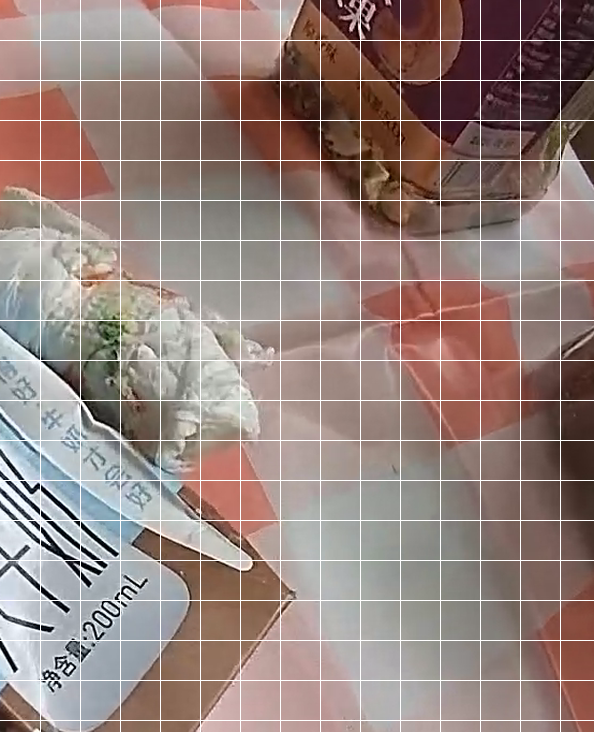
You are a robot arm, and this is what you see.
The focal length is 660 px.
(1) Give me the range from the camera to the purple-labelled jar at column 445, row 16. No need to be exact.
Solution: The depth is 17 centimeters.
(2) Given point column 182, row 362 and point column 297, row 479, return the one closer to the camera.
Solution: I'd say point column 182, row 362.
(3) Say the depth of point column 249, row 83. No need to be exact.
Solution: Close to 25 centimeters.
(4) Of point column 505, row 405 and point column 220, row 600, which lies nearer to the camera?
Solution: Going with point column 220, row 600.
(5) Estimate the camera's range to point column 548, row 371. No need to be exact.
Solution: 22 centimeters from the camera.
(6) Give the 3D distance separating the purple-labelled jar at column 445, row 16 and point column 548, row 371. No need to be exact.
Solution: That's roughly 12 centimeters.
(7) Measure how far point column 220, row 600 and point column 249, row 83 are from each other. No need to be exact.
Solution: That's roughly 21 centimeters.
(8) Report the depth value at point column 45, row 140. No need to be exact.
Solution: Roughly 19 centimeters.
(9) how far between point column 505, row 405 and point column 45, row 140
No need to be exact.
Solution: That's roughly 17 centimeters.
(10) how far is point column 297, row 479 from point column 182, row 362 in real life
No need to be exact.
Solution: Estimated: 5 centimeters.
